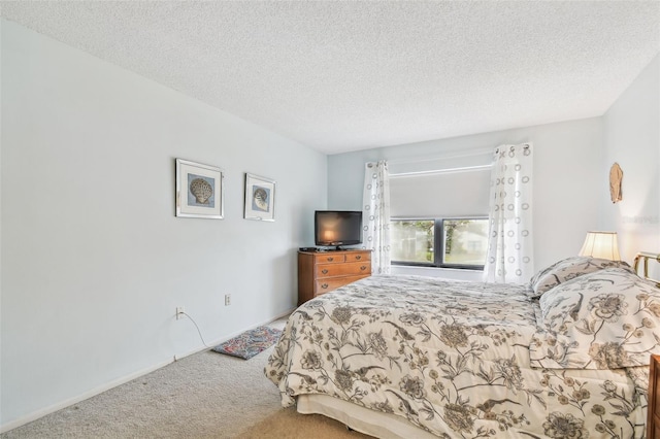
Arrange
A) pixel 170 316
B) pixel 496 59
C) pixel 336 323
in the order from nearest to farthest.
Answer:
pixel 336 323
pixel 496 59
pixel 170 316

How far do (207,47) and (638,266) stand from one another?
367cm

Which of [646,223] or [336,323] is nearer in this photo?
[336,323]

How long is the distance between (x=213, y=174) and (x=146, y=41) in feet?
4.16

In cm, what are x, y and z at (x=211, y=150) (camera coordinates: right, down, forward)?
(-122, -71, 302)

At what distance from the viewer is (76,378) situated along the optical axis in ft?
6.68

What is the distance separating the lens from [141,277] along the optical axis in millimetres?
2418

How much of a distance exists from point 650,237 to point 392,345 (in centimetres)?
218

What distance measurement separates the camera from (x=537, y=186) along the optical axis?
3.58m

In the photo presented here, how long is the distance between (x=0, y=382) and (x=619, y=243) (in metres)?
4.85

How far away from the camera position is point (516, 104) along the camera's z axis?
2947mm

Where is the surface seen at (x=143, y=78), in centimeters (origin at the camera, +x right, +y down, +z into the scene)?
(-157, -119, 246)

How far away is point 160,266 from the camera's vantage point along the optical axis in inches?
100

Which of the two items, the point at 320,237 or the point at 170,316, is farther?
the point at 320,237

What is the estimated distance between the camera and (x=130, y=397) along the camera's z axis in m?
2.08

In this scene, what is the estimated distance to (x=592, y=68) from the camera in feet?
7.46

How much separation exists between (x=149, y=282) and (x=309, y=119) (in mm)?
2313

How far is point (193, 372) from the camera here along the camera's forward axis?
8.00 feet

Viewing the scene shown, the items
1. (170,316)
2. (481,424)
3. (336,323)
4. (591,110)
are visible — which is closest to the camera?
(481,424)

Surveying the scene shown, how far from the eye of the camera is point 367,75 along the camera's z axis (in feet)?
7.84

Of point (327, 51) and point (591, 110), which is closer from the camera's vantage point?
point (327, 51)

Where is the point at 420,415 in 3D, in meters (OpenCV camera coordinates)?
(0.46, 1.01, 1.50)

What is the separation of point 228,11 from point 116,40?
2.96 feet
